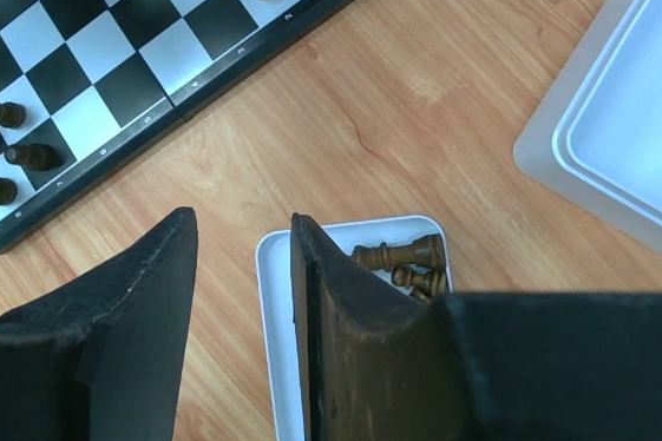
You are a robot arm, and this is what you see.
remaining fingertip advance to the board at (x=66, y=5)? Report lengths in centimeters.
17.9 cm
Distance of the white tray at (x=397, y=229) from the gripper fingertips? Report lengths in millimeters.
151 mm
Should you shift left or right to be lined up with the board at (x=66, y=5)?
left
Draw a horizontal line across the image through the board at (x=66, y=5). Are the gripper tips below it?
yes
